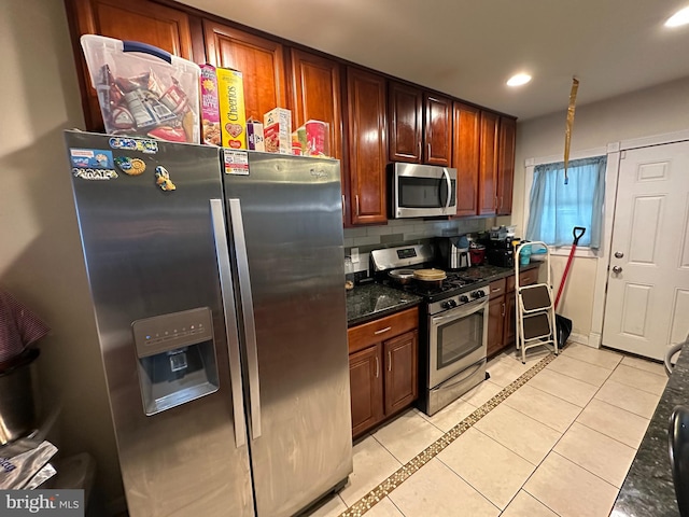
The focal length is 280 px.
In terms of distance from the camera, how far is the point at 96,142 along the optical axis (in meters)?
0.85

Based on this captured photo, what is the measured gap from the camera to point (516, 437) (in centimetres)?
187

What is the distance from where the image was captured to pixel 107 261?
0.89 m

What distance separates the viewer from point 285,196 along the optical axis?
1.19 meters

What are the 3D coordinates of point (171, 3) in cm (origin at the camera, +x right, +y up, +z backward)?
(-79, 116, -127)

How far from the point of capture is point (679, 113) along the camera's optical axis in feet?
7.68

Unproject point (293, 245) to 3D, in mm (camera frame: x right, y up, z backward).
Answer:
(-226, 59, -1226)

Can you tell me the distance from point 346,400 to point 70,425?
138cm

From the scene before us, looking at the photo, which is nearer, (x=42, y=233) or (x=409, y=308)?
(x=42, y=233)

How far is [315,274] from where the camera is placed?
1311 millimetres

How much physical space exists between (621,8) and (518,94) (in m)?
1.07

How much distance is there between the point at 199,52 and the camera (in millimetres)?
1364

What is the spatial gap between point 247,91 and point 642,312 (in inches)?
153

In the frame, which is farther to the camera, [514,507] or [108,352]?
[514,507]

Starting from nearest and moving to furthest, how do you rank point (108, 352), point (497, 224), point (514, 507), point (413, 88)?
1. point (108, 352)
2. point (514, 507)
3. point (413, 88)
4. point (497, 224)

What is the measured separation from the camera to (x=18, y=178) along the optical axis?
3.98 feet

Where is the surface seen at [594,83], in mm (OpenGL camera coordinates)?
(2070, 1447, -2297)

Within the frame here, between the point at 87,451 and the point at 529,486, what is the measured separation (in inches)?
92.7

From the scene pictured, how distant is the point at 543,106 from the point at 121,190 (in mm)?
3525

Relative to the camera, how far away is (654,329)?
2.65m

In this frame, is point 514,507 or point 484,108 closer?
point 514,507

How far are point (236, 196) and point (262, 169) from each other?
154 millimetres

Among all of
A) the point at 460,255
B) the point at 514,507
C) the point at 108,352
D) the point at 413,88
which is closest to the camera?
the point at 108,352
